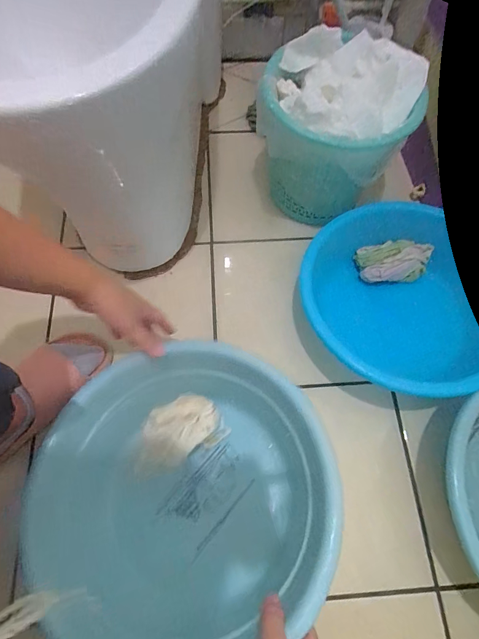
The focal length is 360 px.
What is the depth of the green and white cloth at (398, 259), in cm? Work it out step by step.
Opposite edges: (353, 261), (430, 257)
Real span ≈ 14.5 cm
Span in the image = √((430 - 353)² + (261 - 257)²) = 77 px
Distance from the camera = focal length × real span / span in the image = 360 × 14.5 / 77 = 67.8 cm
